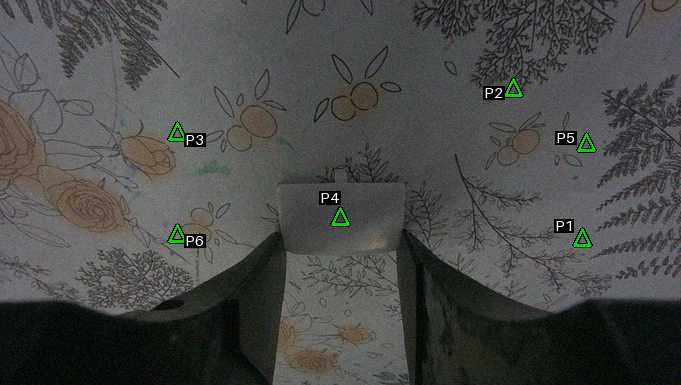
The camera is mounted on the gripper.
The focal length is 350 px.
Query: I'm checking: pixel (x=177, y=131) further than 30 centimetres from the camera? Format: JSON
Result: {"result": false}
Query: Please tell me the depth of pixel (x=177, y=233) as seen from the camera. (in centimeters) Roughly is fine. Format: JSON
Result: {"result_cm": 15}
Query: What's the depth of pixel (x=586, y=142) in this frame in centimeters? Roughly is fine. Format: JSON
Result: {"result_cm": 12}
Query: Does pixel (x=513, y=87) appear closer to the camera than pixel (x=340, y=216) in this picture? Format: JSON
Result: {"result": true}
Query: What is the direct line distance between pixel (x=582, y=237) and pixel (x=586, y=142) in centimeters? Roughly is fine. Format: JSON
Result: {"result_cm": 5}
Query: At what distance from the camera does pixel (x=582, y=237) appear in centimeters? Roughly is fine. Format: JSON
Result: {"result_cm": 15}
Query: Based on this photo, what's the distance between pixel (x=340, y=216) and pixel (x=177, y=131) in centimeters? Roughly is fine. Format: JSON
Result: {"result_cm": 7}
